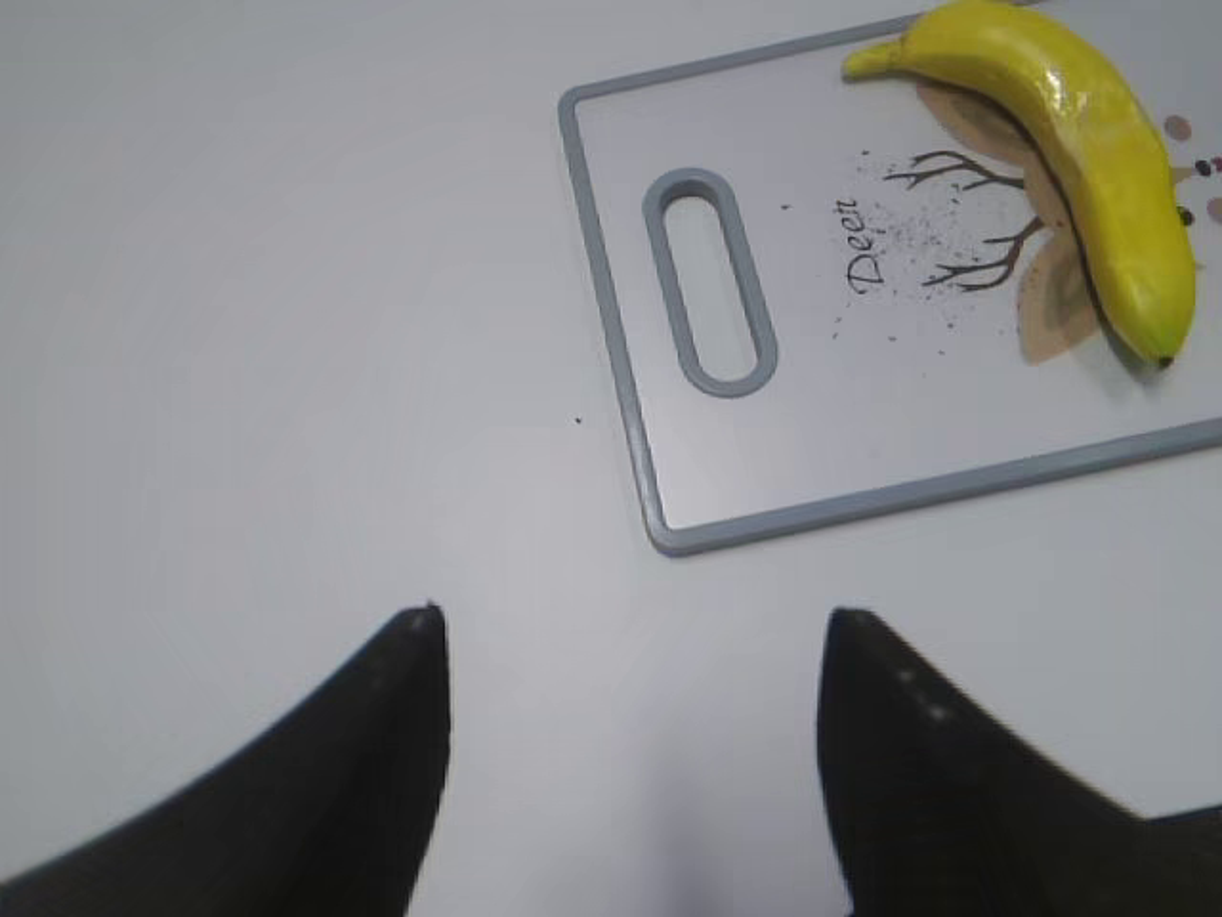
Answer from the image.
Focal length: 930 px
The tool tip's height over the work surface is 226mm.
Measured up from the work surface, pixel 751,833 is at 0mm.
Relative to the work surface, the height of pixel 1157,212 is 36mm.
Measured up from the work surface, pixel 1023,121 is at 16mm.
